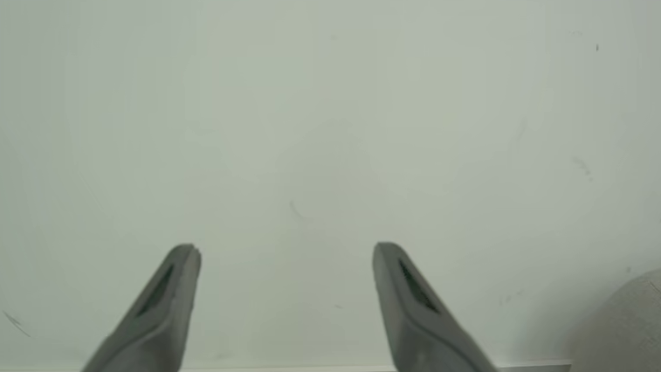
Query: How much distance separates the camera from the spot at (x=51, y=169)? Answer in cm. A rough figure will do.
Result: 57 cm.
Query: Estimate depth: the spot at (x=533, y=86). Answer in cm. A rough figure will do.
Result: 64 cm.
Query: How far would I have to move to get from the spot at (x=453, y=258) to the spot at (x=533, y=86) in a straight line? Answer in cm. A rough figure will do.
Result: 28 cm.
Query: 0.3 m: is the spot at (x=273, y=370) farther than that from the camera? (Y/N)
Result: Y.
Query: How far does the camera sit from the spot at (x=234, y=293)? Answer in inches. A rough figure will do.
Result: 27 in.
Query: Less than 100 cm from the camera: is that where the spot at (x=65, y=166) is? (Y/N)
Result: Y.
